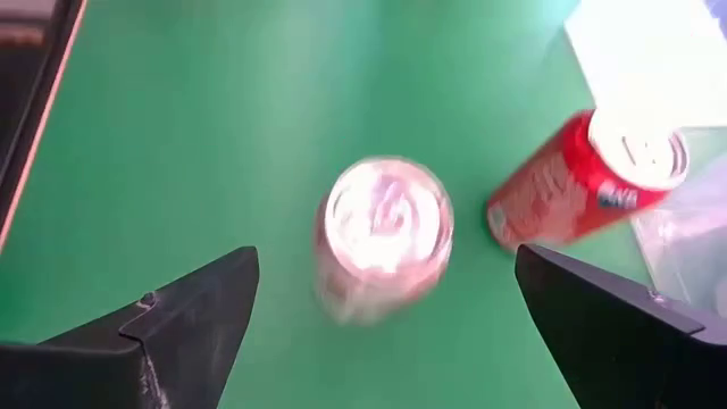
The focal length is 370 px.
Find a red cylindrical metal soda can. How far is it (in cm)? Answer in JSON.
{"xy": [607, 168], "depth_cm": 18.9}
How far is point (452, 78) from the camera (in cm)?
35.6
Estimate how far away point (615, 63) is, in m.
0.393
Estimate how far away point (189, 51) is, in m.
0.328
